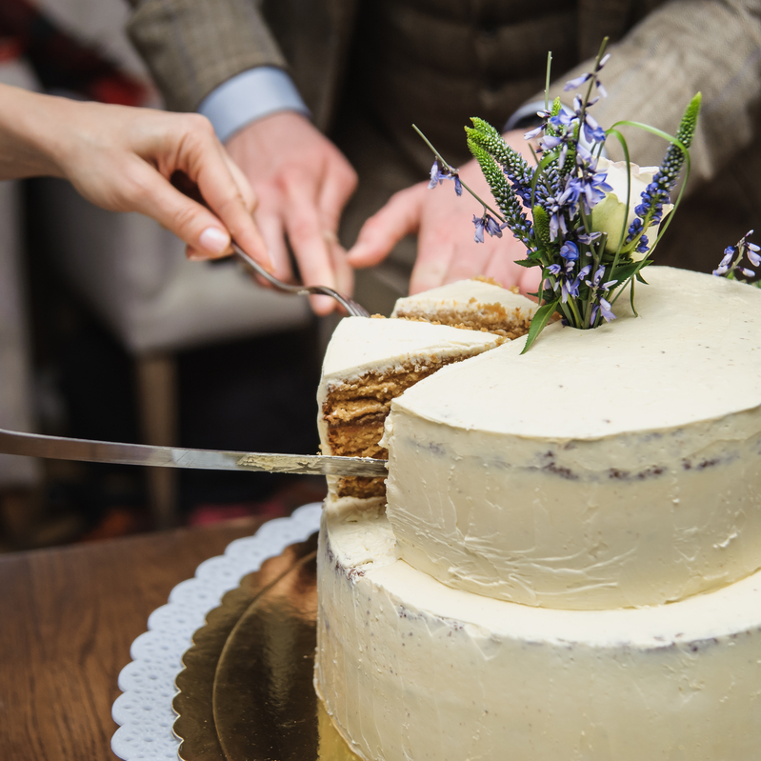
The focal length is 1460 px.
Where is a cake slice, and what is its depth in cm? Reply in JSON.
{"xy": [378, 382], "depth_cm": 69.5}
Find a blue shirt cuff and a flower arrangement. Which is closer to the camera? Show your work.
Blue shirt cuff: pixel (250, 99), depth ≈ 96.9 cm
Flower arrangement: pixel (577, 201), depth ≈ 61.3 cm
Compare the depths: 61.3 < 96.9
Closer: flower arrangement
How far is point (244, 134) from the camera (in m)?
0.968
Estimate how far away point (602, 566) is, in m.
0.605
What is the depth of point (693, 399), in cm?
60.3
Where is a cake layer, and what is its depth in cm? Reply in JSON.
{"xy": [594, 659], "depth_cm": 60.1}
